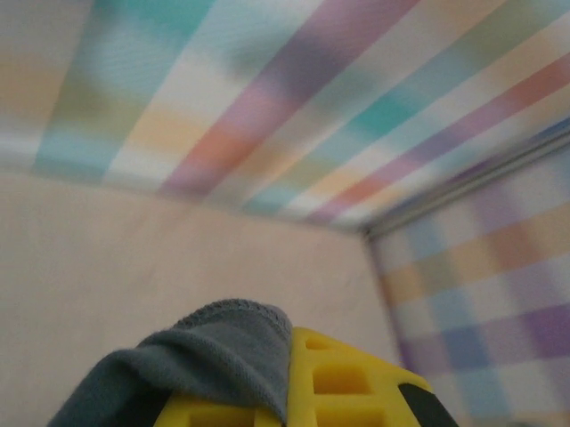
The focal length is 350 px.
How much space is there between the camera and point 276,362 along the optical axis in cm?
7.1

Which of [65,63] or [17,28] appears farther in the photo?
[65,63]

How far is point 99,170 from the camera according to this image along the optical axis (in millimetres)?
506

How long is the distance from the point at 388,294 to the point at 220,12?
790mm

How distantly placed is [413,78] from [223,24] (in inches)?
10.46

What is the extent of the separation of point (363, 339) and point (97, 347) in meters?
0.530

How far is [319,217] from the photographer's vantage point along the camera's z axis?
834mm

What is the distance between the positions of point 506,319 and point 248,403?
0.834m

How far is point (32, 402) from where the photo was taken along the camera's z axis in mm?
356

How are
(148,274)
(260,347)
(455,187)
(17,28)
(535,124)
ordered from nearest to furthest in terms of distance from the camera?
(260,347) → (17,28) → (148,274) → (535,124) → (455,187)

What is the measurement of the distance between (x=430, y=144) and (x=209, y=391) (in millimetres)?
659

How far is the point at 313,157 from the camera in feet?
1.941

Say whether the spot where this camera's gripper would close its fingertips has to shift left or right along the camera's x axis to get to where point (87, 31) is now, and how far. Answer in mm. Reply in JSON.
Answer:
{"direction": "left", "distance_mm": 179}

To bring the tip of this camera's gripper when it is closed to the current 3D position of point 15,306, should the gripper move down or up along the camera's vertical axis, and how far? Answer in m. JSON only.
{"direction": "down", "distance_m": 0.066}

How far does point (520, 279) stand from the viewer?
2.328 ft

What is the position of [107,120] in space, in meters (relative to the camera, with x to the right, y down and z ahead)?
(-0.211, -0.115, 0.424)

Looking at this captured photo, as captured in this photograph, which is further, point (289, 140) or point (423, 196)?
point (423, 196)

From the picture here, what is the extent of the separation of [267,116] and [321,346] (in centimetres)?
43.1

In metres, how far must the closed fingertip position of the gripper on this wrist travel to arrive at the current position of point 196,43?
0.347

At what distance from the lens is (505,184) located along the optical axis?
0.754 meters

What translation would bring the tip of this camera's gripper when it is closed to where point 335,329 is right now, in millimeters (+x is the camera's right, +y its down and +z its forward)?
(111, 196, 609)

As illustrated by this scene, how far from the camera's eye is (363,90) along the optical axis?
1.534 ft

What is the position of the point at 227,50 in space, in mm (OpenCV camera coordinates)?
(-56, -175, 370)

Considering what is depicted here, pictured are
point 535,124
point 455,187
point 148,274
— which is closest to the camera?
point 148,274

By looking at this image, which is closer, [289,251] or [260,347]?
[260,347]

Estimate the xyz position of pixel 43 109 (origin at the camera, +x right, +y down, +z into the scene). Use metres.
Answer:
(-0.267, -0.118, 0.390)

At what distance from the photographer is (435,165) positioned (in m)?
0.715
